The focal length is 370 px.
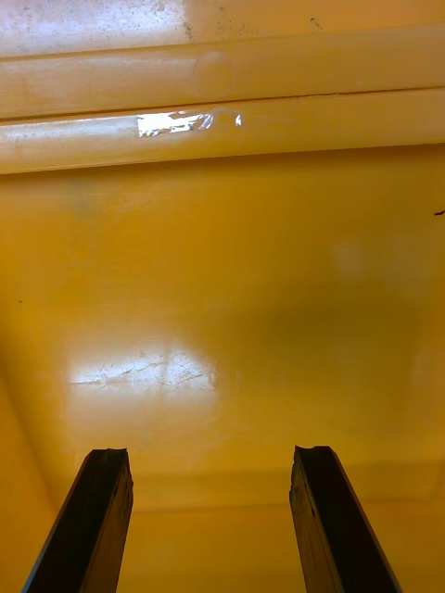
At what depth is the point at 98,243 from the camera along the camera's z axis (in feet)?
0.634

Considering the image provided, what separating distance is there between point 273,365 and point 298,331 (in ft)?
0.095

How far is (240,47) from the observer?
0.331 feet

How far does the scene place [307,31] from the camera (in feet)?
0.499

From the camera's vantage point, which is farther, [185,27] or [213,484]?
[213,484]

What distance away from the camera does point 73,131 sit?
0.359ft

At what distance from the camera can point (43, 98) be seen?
0.346 feet

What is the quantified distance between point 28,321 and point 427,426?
273 millimetres

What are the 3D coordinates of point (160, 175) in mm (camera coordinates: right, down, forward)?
(-26, -55, 178)

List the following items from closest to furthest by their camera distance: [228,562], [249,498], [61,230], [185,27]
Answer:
[185,27] → [61,230] → [228,562] → [249,498]

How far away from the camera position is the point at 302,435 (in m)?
0.256

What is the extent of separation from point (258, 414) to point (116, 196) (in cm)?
16.7

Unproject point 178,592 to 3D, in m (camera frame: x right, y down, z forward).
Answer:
(-0.024, 0.209, 0.247)

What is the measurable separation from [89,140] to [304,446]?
0.795ft

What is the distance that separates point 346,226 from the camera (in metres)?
0.189

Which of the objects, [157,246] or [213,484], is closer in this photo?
[157,246]

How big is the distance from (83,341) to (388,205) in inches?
7.37

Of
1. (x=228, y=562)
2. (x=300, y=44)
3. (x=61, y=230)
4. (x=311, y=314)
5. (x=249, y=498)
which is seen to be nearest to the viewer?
(x=300, y=44)

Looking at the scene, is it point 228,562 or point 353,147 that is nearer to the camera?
point 353,147

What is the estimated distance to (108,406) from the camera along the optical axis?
0.244 meters

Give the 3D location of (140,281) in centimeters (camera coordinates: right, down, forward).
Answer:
(-4.1, -0.4, 20.3)

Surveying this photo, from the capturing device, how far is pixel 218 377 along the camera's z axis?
0.233m

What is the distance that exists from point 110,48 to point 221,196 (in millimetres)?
80
